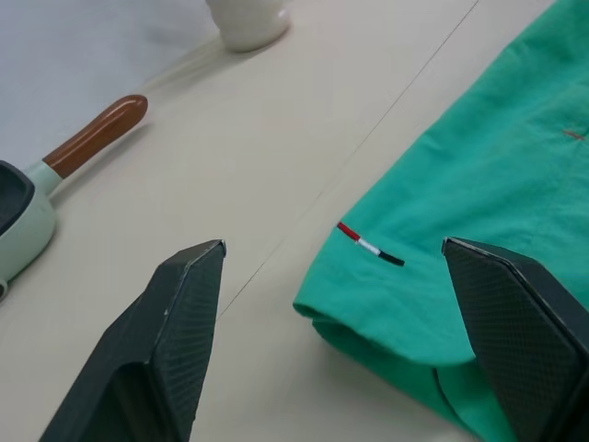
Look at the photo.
[request] How far away does point 323,205 sit from the point where this was shot, in cm? Number only.
[reply] 26.4
[request] How far off is point 517,49 from whoever took this picture, in cm? Number only.
[reply] 27.8
[request] Find the distance between point 484,114 and the camera. Measure in cm. Number only.
[reply] 25.6
[request] How far from the camera would you say point 116,98 is, in cm? Number only.
[reply] 48.8
[request] closer one? point 523,52 / point 461,25
[reply] point 523,52
[request] camera to point 459,168 distance pls
Measure in cm. Number only.
[reply] 22.8
